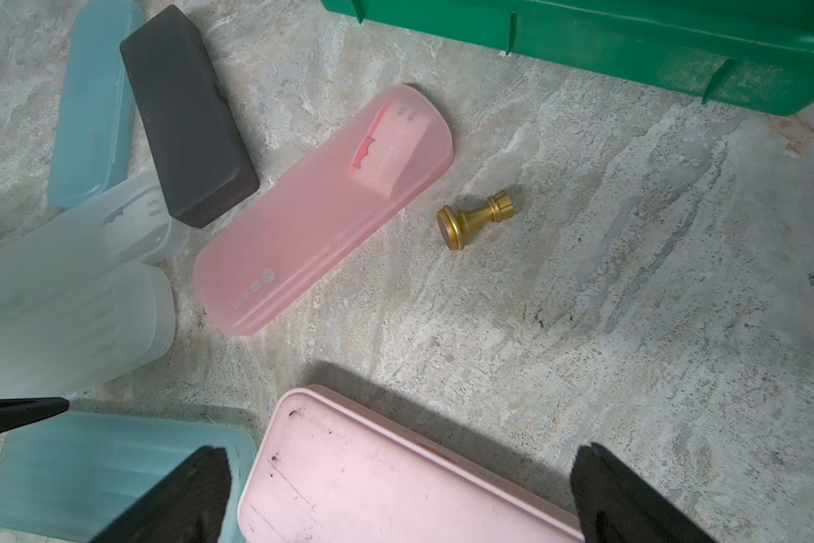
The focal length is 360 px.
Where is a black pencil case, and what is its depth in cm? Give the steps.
Pixel: (186, 113)
Edges: (145, 132), (227, 101)
Size in pixels = √((227 - 145)² + (132 - 101)²) = 88 px
Real size ≈ 7.4 cm
Depth = focal length × real size / size in pixels = 360 × 7.4 / 88 = 30.3 cm
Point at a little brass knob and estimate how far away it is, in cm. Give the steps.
Pixel: (476, 219)
Edges: (441, 232), (513, 203)
Size in pixels = √((513 - 441)² + (232 - 203)²) = 78 px
Real size ≈ 4.8 cm
Depth = focal length × real size / size in pixels = 360 × 4.8 / 78 = 22.2 cm
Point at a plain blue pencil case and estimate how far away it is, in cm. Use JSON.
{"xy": [91, 101], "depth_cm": 34.0}
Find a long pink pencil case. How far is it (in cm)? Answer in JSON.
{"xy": [321, 214], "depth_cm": 25.4}
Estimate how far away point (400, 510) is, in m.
0.199
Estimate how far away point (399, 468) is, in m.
0.202
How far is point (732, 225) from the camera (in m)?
0.208
